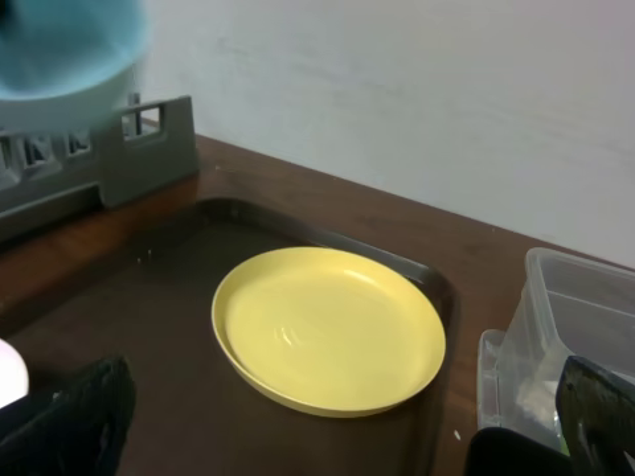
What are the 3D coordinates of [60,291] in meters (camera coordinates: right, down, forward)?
(-0.202, 0.042, 0.347)

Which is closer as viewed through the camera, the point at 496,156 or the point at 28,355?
the point at 28,355

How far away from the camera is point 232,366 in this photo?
30.8cm

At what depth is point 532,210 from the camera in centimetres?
55.9

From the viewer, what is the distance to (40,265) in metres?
0.374

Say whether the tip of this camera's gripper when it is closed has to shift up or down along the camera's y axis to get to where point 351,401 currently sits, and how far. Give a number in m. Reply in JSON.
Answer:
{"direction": "down", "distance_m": 0.078}

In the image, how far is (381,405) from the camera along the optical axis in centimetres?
28.2

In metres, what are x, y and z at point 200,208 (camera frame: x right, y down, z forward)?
(-0.129, -0.033, 0.483)

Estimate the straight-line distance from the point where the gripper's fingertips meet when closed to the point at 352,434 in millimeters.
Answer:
203

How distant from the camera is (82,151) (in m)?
0.422

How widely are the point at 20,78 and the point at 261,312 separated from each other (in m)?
0.221

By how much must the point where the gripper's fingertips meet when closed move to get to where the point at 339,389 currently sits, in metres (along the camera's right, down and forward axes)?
(0.011, 0.072, 0.206)

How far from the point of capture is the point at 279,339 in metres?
0.335

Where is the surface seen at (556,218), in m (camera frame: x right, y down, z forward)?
(0.317, -0.025, 0.551)

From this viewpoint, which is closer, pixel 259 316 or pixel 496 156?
pixel 259 316

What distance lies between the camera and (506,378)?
0.308 meters

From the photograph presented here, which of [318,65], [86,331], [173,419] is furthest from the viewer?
[318,65]

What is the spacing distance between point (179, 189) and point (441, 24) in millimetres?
376

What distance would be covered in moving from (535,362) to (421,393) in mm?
91

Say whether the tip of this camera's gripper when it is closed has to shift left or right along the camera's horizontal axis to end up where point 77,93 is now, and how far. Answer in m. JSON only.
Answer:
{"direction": "left", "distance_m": 0.130}

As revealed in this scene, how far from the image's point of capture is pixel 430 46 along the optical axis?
0.524 meters

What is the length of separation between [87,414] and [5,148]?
1.191 feet

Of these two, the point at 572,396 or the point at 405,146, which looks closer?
the point at 572,396

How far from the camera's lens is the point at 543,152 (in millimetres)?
524

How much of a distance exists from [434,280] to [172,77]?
51.7 centimetres

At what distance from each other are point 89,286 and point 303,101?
38.7cm

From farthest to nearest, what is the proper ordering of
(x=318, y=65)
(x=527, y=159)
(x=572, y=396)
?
(x=318, y=65) → (x=527, y=159) → (x=572, y=396)
